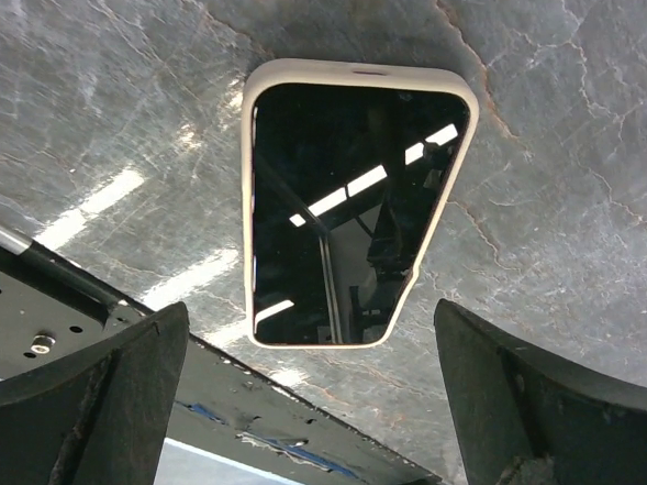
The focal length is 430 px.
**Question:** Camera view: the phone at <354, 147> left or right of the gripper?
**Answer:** Right.

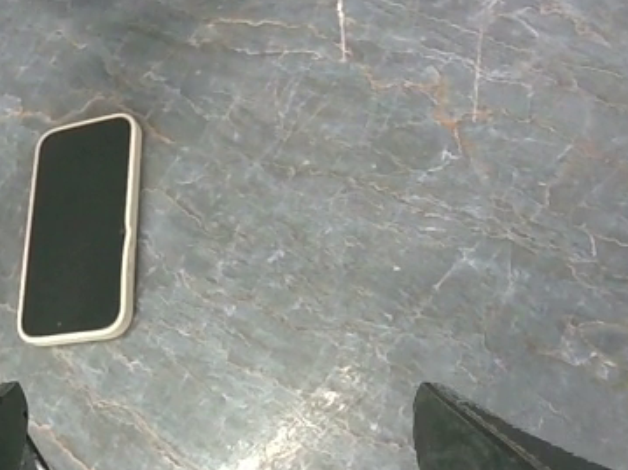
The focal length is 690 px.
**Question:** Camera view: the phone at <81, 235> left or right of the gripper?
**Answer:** Left.

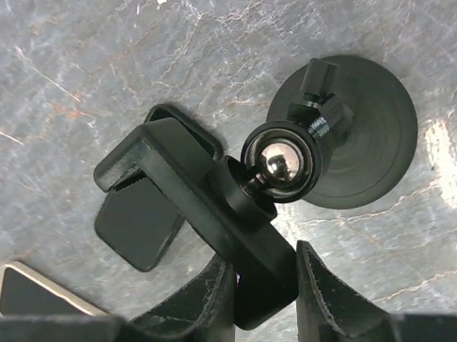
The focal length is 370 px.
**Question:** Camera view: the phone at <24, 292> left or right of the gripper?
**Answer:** Left.

